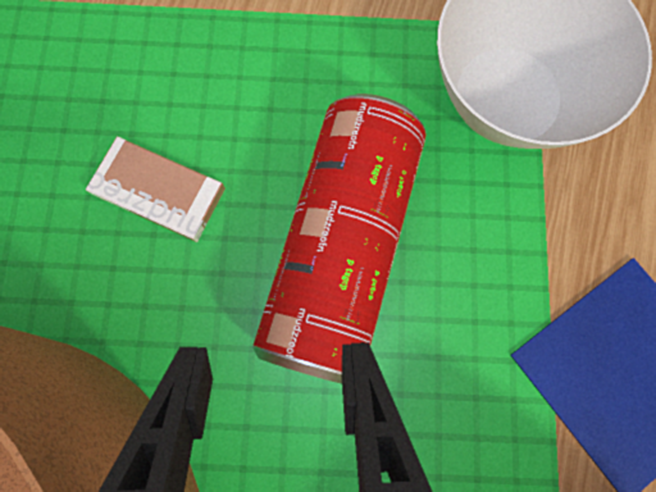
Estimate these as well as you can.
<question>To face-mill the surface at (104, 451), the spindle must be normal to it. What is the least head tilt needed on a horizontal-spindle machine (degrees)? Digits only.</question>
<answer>2</answer>
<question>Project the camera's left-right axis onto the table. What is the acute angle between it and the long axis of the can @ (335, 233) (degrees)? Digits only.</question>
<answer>74</answer>
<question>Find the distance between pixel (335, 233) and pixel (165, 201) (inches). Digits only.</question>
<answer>4.0</answer>
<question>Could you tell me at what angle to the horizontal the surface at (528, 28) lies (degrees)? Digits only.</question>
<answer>62</answer>
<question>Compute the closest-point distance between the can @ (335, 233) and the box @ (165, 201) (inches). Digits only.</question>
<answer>1.8</answer>
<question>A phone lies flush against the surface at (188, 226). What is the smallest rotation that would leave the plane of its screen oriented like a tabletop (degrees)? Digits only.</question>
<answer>2</answer>
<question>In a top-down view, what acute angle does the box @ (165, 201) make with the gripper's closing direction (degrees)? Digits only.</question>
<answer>26</answer>
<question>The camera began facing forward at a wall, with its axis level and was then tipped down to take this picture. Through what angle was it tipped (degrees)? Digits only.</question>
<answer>78</answer>
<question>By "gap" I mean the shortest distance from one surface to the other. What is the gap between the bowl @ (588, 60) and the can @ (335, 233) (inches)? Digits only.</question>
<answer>0.7</answer>
